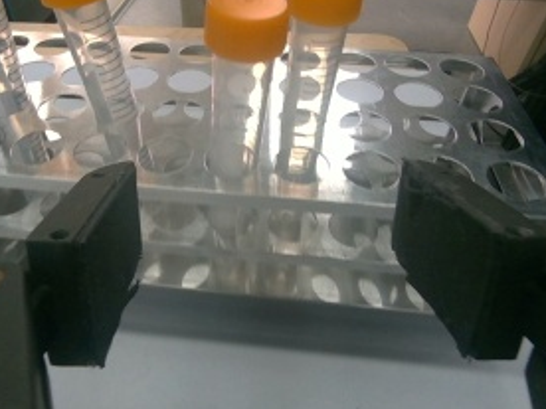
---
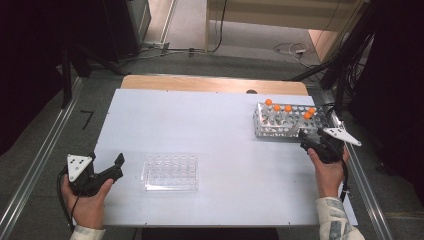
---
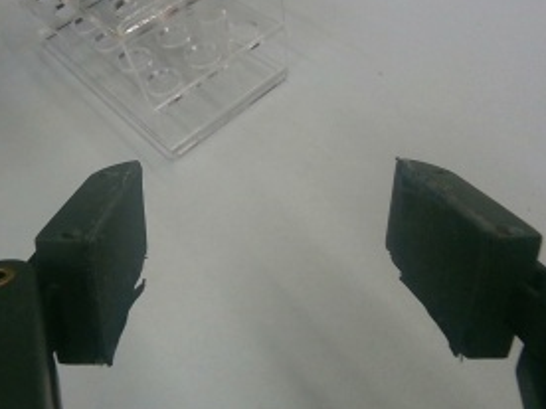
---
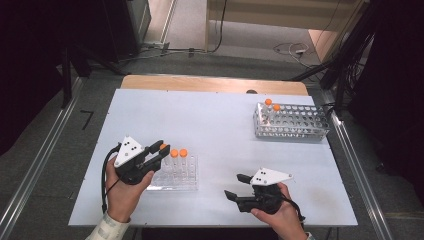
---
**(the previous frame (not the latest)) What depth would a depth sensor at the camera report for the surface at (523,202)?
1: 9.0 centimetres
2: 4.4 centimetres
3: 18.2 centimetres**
3

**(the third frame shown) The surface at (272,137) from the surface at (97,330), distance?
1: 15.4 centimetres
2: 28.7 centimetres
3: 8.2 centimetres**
1

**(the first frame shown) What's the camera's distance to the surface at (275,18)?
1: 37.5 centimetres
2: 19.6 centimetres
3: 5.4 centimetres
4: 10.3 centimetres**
4

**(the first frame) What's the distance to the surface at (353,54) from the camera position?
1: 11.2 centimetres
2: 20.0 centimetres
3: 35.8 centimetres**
2

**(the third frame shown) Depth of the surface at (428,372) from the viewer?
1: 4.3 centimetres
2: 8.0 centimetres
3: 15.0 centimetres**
3

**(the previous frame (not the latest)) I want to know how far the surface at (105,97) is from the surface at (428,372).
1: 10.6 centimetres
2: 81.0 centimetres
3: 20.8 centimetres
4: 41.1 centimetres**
3

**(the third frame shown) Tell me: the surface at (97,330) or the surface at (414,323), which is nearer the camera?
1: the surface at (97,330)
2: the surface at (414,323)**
1

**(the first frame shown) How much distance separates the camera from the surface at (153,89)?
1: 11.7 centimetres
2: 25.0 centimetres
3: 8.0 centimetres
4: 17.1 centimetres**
4

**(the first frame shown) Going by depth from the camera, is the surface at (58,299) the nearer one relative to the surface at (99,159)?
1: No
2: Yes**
2

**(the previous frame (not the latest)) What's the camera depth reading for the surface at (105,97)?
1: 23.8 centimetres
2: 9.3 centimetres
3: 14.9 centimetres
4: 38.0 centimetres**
1

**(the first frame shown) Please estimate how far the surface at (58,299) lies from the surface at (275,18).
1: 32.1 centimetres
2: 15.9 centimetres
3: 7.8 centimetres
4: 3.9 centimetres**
3

